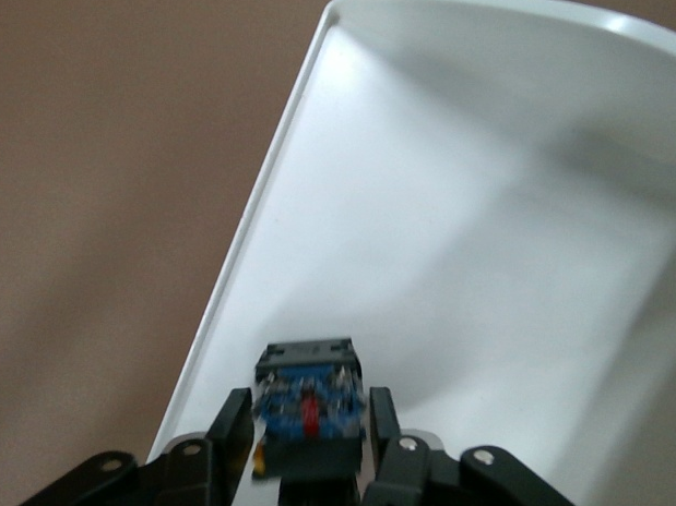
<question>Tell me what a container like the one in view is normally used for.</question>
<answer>Holding or storing items.</answer>
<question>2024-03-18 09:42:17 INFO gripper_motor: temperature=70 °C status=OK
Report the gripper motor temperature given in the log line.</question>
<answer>70 °C</answer>
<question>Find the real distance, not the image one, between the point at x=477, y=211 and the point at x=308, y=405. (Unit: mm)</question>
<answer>122</answer>
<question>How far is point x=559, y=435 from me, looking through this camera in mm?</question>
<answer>209</answer>
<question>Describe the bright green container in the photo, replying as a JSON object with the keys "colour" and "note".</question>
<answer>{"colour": "white", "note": "The container is white, not bright green."}</answer>
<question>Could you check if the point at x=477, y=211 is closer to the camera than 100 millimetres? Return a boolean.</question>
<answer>False</answer>
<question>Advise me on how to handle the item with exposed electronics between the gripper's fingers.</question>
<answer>Grip it gently by its edges.</answer>
